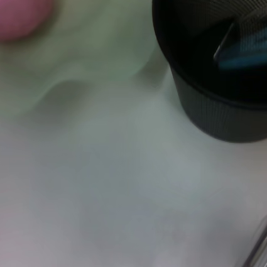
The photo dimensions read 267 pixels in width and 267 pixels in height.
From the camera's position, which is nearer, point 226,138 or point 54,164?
point 226,138

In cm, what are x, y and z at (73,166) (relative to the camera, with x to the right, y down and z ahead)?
(-3.8, 2.1, 24.8)

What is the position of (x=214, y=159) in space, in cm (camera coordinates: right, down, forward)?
(5.0, 1.6, 23.0)

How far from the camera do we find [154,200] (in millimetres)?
234

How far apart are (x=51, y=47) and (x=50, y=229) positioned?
4.68 inches

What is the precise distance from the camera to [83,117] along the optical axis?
0.825 ft

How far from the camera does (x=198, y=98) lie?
0.149 m

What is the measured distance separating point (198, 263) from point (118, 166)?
0.076 m

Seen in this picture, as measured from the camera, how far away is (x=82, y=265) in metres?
0.236

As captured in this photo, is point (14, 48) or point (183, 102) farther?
point (14, 48)

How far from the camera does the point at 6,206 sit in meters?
0.252

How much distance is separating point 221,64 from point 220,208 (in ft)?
0.283

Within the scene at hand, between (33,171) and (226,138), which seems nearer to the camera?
(226,138)

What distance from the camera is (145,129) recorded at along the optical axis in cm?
24.2

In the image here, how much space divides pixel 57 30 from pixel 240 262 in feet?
0.613

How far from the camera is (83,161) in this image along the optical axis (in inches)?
9.72

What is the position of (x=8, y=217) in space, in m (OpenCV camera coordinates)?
(-0.080, 0.054, 0.251)

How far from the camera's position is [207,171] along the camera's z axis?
0.230 meters

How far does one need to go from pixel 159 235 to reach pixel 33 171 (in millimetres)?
92

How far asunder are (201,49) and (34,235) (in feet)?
0.516

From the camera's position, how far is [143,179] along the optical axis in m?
0.237
